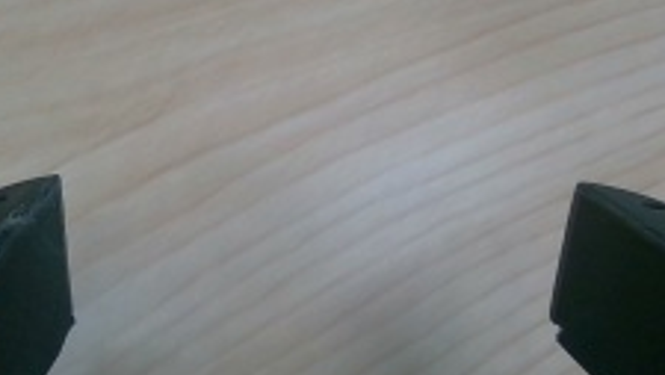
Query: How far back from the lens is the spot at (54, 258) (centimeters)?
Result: It's 8.5 cm away.
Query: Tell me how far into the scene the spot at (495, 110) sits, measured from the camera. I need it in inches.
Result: It's about 6.1 in away.
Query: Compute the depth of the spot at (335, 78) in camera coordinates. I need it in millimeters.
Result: 153 mm, roughly.
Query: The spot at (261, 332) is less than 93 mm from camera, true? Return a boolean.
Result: false
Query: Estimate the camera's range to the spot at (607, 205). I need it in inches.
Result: Roughly 3.6 in.
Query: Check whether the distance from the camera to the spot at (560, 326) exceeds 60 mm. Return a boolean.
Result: true
